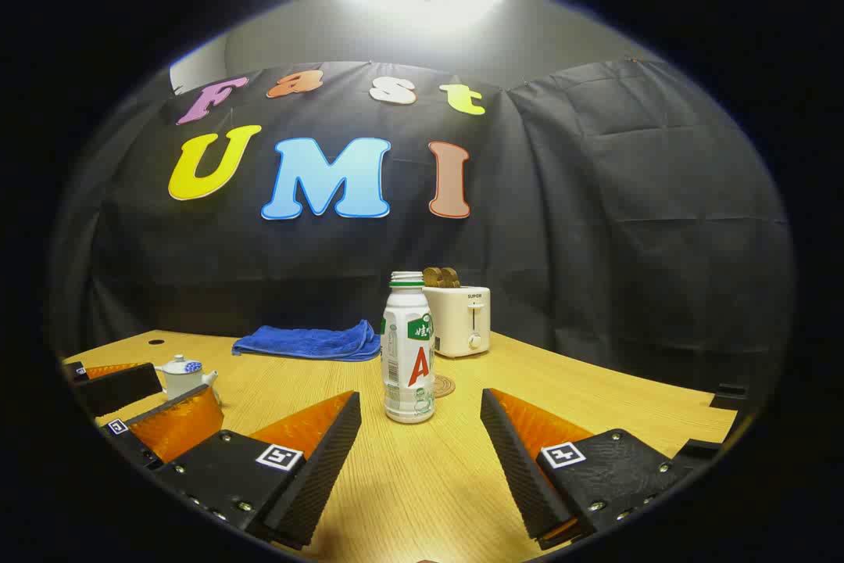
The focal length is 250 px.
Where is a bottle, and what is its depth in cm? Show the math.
Pixel: (405, 323)
Endpoints: (381, 347), (431, 346)
Size in pixels = √((431 - 381)² + (347 - 346)²) = 50 px
True size ≈ 5.7 cm
Distance from the camera = focal length · true size / size in pixels = 250 · 5.7 / 50 = 28.5 cm
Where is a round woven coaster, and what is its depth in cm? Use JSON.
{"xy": [444, 388], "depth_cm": 37.2}
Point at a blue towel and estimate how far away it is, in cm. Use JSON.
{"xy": [350, 345], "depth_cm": 51.9}
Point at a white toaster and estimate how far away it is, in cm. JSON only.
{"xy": [458, 303], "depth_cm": 50.1}
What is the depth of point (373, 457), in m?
0.196
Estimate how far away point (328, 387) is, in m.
0.360
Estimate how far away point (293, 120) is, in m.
0.556
